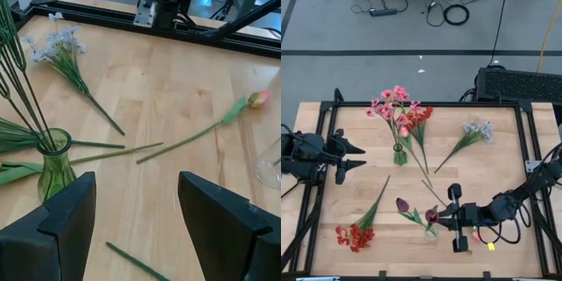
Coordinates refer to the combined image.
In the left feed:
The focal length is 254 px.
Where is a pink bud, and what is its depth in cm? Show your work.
Position in the image: (260, 99)
Edge pixels: (249, 102), (270, 97)
Size in the image = sqrt((270 - 249)^2 + (102 - 97)^2) = 22 px
Physical size: about 4.3 cm
Distance = focal length * physical size / size in the image = 254 * 4.3 / 22 = 49.6 cm
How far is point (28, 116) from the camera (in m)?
0.452
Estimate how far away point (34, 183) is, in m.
0.363
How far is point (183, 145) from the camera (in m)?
0.438
